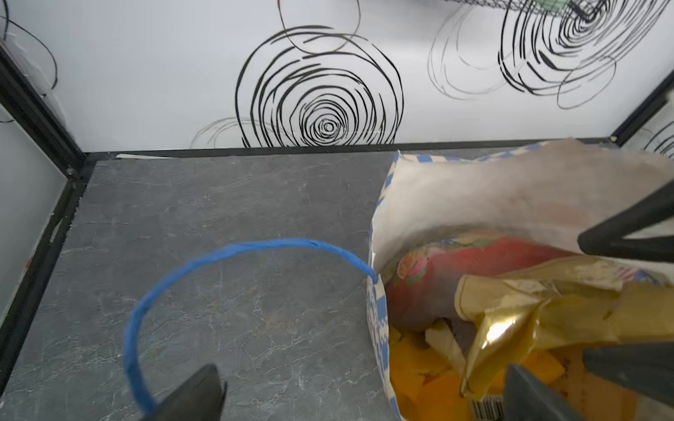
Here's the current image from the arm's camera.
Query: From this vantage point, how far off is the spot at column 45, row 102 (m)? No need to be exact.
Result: Approximately 0.48 m
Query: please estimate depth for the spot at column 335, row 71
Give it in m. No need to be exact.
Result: Approximately 0.51 m
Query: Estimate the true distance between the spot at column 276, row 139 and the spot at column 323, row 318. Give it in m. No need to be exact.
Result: Approximately 0.34 m
